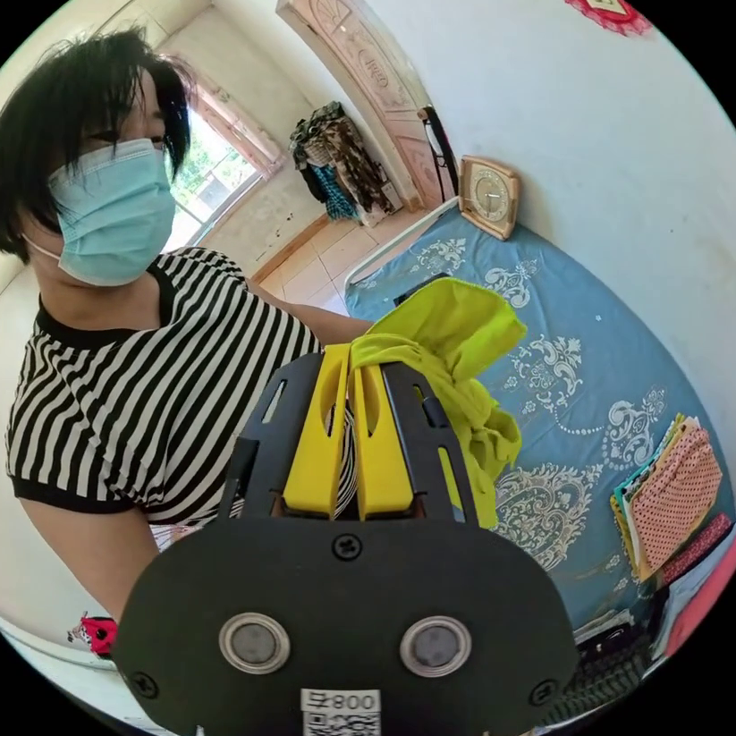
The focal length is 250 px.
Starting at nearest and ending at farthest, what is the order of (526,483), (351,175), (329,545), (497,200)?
(329,545) → (526,483) → (497,200) → (351,175)

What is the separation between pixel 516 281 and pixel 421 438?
1502mm

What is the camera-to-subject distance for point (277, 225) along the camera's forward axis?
12.397ft

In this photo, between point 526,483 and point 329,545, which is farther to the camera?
point 526,483

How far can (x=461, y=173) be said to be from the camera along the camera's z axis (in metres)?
1.330

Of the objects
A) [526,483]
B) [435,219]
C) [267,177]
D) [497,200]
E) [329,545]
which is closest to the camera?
[329,545]

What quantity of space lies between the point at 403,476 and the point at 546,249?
169.4cm

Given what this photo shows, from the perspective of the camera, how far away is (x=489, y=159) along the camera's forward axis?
1.104 metres

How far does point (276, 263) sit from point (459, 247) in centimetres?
364.3

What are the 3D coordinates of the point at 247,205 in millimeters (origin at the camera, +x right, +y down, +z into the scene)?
(-2026, -2771, 3380)

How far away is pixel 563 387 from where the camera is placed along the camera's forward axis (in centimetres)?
93.3

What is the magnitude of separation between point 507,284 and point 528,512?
1.139 m

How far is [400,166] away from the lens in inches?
94.13

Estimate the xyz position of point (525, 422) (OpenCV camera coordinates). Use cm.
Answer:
(69.2, 24.4, 97.2)

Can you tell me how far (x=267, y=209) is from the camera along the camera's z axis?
3.541m

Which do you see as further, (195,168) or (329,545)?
(195,168)

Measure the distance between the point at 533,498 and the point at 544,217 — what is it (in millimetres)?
1441

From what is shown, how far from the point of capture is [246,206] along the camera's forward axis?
338.5 cm

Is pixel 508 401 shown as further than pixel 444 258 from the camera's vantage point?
No

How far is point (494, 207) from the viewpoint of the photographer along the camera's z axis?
128.3 centimetres

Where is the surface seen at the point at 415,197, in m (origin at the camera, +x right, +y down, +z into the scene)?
(0.641, -2.127, 2.681)

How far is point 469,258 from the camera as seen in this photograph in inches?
56.59

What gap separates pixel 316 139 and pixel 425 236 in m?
2.082
